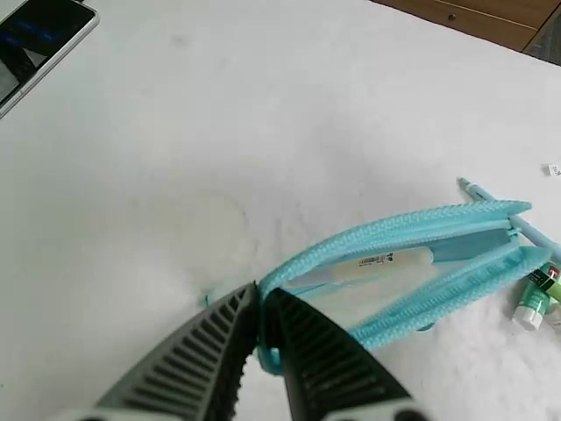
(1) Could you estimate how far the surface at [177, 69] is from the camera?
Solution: Its depth is about 0.422 m.
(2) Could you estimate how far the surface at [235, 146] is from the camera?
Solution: Its depth is about 0.387 m.
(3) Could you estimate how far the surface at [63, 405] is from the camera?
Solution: Its depth is about 0.305 m.
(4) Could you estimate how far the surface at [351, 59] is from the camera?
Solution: Its depth is about 0.424 m.
